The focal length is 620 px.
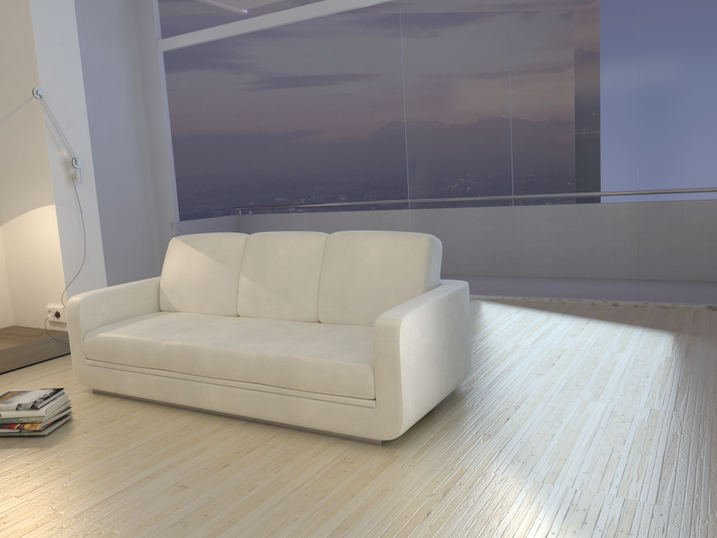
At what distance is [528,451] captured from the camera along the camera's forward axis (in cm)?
251

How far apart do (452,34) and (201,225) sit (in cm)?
397

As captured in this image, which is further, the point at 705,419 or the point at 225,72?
the point at 225,72

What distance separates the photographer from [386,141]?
11.1m

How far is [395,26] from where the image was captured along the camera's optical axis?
1092 centimetres

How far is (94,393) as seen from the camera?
3.59 metres

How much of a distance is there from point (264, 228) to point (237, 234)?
4457mm

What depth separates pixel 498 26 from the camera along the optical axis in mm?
5217

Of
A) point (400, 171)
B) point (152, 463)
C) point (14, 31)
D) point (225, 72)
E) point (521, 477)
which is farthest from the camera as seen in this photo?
point (400, 171)

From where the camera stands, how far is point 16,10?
4.29 m

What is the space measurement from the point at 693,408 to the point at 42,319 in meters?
4.34

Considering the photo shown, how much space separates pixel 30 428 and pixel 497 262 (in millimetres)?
3890

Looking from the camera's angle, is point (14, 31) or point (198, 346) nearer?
point (198, 346)

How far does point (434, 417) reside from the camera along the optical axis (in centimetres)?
293

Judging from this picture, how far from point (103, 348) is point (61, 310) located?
131 cm

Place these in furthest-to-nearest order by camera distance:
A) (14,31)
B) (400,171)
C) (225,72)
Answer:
1. (400,171)
2. (225,72)
3. (14,31)

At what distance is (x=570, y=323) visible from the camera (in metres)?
4.55

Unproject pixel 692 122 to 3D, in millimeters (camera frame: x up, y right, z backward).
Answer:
(1085, 2481, -4617)

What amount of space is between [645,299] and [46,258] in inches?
181

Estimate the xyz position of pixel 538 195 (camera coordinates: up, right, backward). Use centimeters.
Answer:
(63, 153, -526)

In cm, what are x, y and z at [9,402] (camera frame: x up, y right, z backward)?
(-65, -170, -302)

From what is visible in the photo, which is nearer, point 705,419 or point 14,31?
point 705,419

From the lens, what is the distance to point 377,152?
11136mm
